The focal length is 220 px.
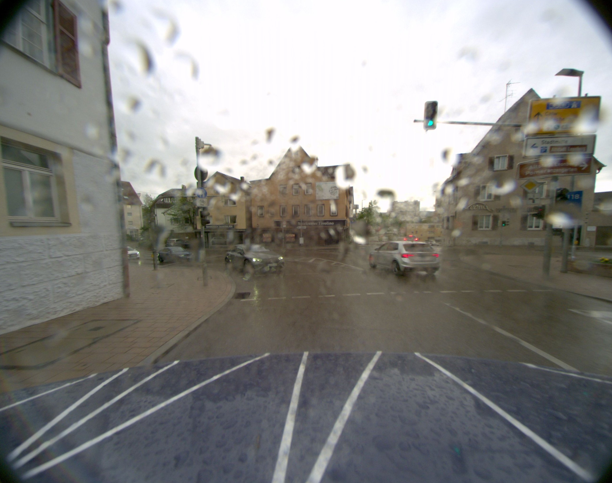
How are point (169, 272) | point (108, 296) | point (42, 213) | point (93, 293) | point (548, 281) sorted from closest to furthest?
point (42, 213)
point (93, 293)
point (108, 296)
point (548, 281)
point (169, 272)

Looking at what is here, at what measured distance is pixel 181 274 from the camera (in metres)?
12.5

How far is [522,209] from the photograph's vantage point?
22512 mm

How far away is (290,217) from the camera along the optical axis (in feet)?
99.9

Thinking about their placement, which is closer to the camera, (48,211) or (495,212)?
(48,211)

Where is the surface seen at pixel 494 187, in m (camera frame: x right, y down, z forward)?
(20.31, -5.83, 23.26)

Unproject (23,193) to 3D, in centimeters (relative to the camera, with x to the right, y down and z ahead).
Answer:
(-524, -88, 404)

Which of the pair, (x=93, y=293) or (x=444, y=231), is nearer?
(x=93, y=293)

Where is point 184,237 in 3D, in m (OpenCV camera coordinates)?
(-24.72, -0.76, 44.09)

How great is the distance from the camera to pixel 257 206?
31.5m

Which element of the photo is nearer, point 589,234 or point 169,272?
point 169,272

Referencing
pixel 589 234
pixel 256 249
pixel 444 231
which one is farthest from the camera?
pixel 444 231

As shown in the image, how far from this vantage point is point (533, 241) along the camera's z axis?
73.8ft

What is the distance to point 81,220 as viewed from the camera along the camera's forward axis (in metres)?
4.89

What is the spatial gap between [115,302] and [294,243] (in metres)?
25.3

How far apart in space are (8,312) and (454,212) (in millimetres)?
32597

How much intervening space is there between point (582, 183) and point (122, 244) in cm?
3562

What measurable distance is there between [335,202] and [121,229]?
82.6ft

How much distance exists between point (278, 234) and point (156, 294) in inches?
949

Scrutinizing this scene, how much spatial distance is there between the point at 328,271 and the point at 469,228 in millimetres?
21776

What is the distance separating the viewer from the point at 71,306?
15.3ft

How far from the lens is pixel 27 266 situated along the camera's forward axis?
3922 millimetres

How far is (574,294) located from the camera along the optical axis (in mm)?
6318
